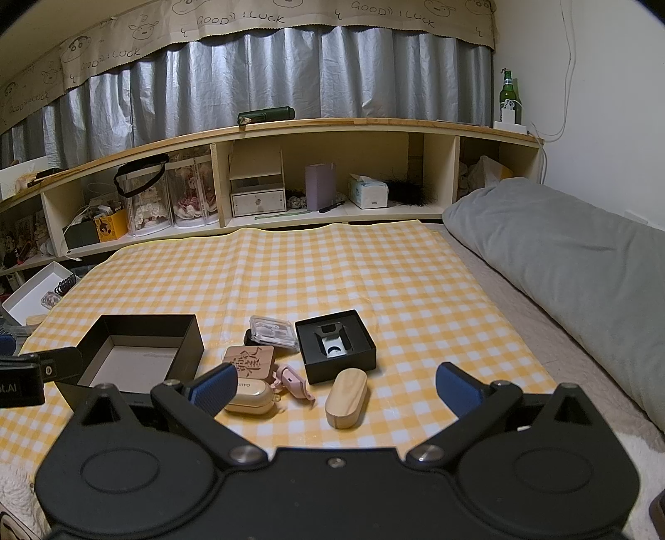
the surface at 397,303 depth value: 58.0 centimetres
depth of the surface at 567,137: 70.2 centimetres
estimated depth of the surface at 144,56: 76.0 centimetres
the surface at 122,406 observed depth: 6.5 centimetres
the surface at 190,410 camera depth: 7.0 centimetres
